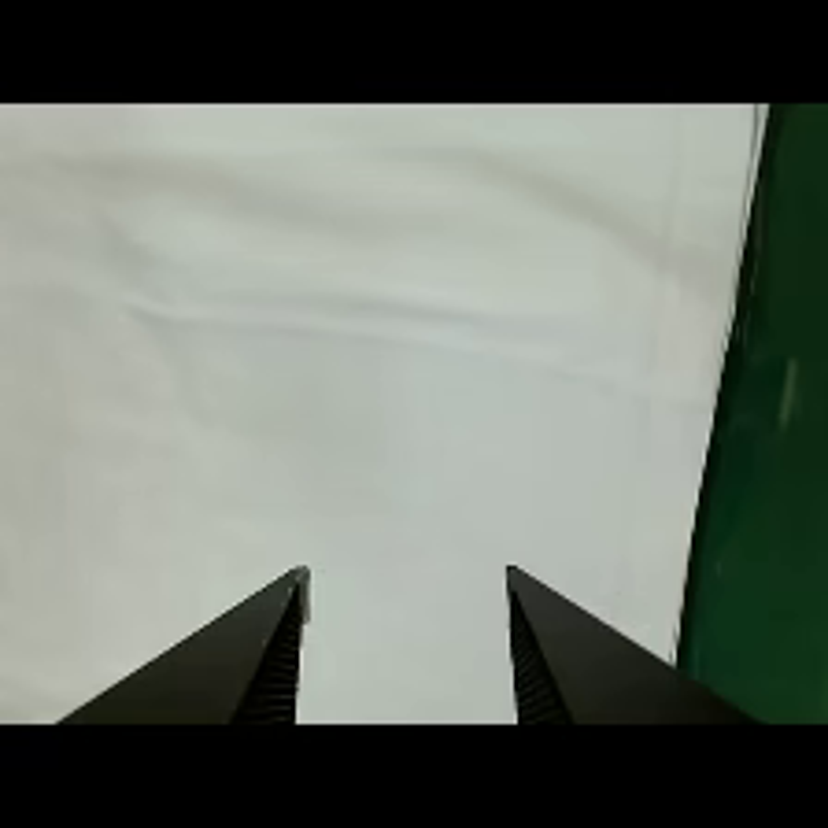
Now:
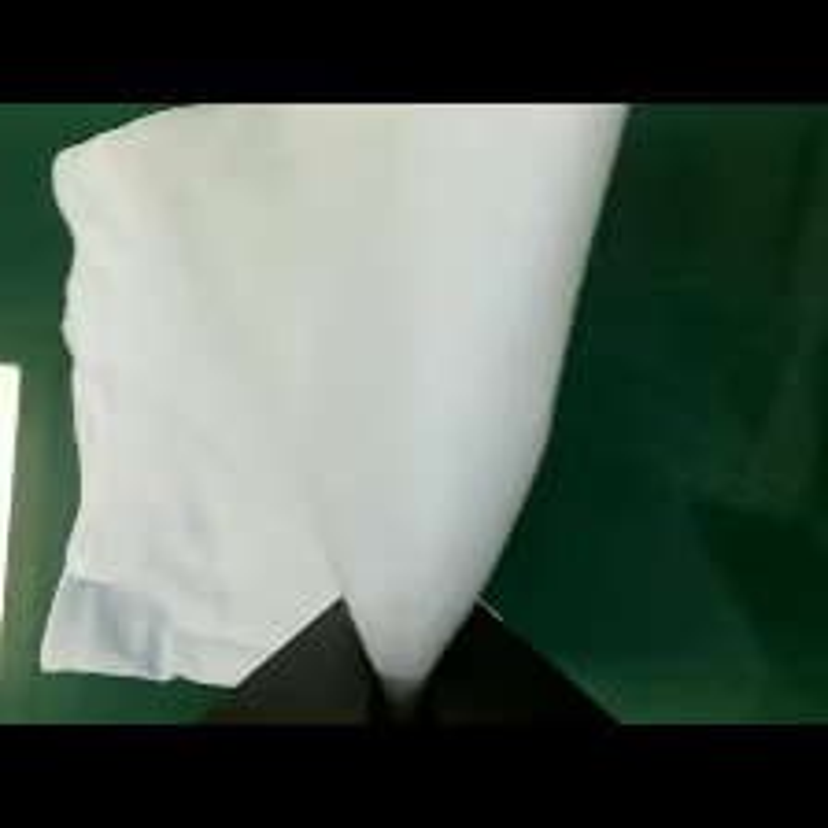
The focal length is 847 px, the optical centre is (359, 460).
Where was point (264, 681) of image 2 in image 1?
on the gripper
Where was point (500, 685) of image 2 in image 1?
on the gripper
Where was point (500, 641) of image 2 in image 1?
on the gripper
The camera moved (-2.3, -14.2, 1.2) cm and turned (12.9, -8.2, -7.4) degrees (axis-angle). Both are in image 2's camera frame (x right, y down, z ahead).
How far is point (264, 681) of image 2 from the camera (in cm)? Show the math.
Same point in image 1: it moves with the camera, so can't triangulate
Depth by eye ≈ 11.8 cm
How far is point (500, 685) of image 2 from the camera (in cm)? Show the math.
Same point in image 1: it moves with the camera, so can't triangulate
Depth by eye ≈ 11.4 cm
